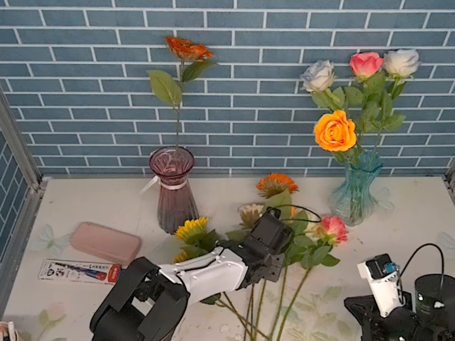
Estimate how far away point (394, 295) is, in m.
0.691
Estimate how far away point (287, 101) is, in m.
1.074
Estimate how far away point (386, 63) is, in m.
0.959
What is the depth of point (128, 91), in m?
1.058
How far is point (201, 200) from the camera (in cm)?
116.3
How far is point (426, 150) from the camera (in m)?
1.213
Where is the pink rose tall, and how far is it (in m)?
(371, 100), 0.970 m
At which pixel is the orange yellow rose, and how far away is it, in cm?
(334, 131), 82.7 cm
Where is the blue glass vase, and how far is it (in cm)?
(353, 200), 108.3 cm
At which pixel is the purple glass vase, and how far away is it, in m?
(173, 164), 1.011 m
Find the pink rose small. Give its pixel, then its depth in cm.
(333, 230), 107.2 cm
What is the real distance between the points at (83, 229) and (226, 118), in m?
0.453
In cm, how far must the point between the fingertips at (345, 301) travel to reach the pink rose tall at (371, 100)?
45.6
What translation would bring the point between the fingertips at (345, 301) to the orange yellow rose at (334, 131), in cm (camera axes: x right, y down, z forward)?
-1.3, -31.2, 3.2
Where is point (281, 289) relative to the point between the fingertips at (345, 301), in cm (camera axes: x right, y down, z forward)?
-9.1, 1.1, 20.3
